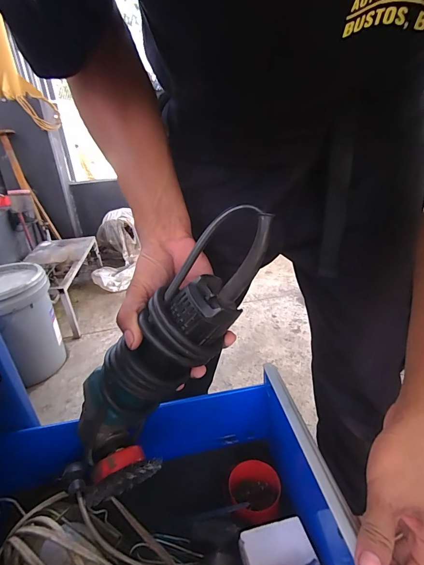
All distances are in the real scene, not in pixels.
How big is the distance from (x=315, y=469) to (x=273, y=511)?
0.366 feet

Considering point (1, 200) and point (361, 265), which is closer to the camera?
point (361, 265)

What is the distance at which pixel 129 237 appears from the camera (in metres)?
2.091

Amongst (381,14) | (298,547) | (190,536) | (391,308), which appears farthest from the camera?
(391,308)

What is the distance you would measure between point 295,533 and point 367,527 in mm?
117

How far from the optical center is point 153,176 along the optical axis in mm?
373

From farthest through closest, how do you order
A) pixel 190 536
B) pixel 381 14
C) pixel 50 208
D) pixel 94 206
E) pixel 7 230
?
pixel 94 206 > pixel 50 208 > pixel 7 230 > pixel 190 536 > pixel 381 14

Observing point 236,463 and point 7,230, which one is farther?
point 7,230

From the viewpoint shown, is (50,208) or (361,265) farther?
(50,208)

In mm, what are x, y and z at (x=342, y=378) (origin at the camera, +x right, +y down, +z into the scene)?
(191, 141, 481)

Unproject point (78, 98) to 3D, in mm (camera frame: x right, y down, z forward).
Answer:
(-151, -208, 371)

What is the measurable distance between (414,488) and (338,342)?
0.224 m

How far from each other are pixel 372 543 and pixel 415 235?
13.31 inches

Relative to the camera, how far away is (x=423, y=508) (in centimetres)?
25.8

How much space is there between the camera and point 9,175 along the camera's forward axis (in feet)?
6.487

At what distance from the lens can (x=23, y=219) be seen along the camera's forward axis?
68.51 inches

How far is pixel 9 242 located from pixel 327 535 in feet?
6.206

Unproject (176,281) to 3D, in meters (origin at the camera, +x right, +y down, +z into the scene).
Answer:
(-0.035, -0.001, 0.321)

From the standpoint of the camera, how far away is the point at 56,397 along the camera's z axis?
118.4cm

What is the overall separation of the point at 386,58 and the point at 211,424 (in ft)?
1.722

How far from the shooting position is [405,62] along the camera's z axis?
0.323 metres

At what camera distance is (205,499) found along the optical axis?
42.4 cm

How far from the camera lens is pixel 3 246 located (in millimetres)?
1696
